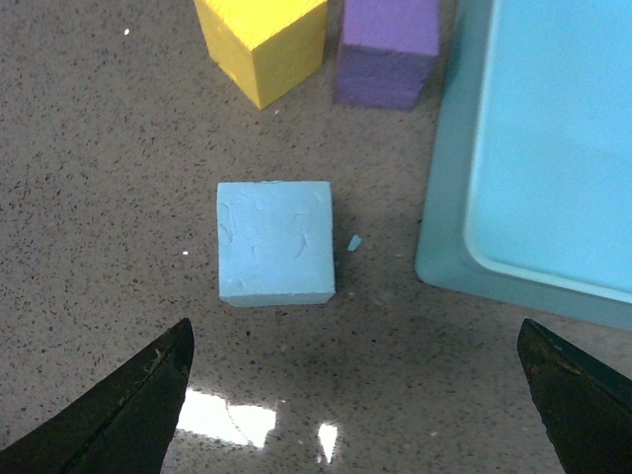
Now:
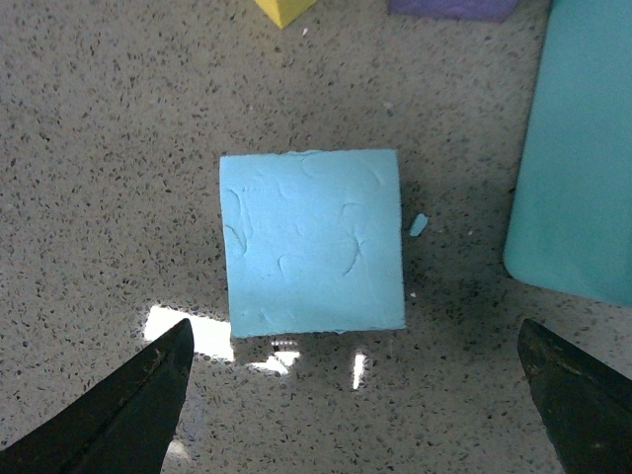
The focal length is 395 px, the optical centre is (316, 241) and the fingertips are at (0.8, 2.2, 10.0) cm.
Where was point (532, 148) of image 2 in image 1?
[431, 191]
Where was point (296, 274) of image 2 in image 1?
[263, 256]
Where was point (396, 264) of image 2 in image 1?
[329, 251]
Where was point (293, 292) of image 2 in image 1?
[262, 268]
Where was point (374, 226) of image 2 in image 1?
[315, 228]
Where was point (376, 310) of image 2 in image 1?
[316, 281]
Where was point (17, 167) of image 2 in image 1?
[61, 196]
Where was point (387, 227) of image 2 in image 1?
[324, 229]
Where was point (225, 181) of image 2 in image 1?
[220, 197]
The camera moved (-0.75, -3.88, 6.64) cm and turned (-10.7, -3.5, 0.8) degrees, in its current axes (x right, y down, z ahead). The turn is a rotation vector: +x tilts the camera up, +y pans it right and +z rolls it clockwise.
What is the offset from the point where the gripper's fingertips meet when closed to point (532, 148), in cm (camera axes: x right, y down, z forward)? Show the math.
Match in image 1: (431, 191)
Lens distortion: small
Without the rotation = (431, 191) rotated by (10.7, 3.5, -0.8) degrees = (462, 109)
Parallax in x = 462 − 532 = -70 px
Pixels from centre = 462 − 316 = 146 px
Depth = (focal length × move right − pixels from centre × move ahead) / parallax = (395 × (-0.75) − 146 × 6.64) / (-70) = (-296.25 − 969.44) / (-70) = -1265.69 / (-70) = 18.1 cm
Right of the camera ≈ 10.1 cm
Down from the camera ≈ -4.3 cm
Offset = (right, down, depth) − fingertips = (10.1, -4.3, 18.1) − (0.8, 2.2, 10.0) = (9.3, -6.5, 8.1) cm
Between the fingers? no
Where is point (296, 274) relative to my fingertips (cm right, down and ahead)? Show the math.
Match in image 1: (263, 256)
Lens distortion: small
Without the rotation = (263, 256) rotated by (10.7, 3.5, -0.8) degrees = (287, 182)
Parallax in y = 182 − 274 = -92 px
Pixels from centre = 182 − 241 = -59 px
Depth = (focal length × move down − pixels from centre × move ahead) / parallax = (395 × (-3.88) − (-59) × 6.64) / (-92) = (-1532.6 − (-391.76)) / (-92) = -1140.84 / (-92) = 12.4 cm
Right of the camera = (x − centre x) × depth / focal length = (296 − 316) × 12.4 / 395 = -0.6 cm
Down from the camera = (y − centre y) × depth / focal length = (274 − 241) × 12.4 / 395 = 1.0 cm
Offset = (right, down, depth) − fingertips = (-0.6, 1.0, 12.4) − (0.8, 2.2, 10.0) = (-1.4, -1.2, 2.4) cm
Between the fingers? no
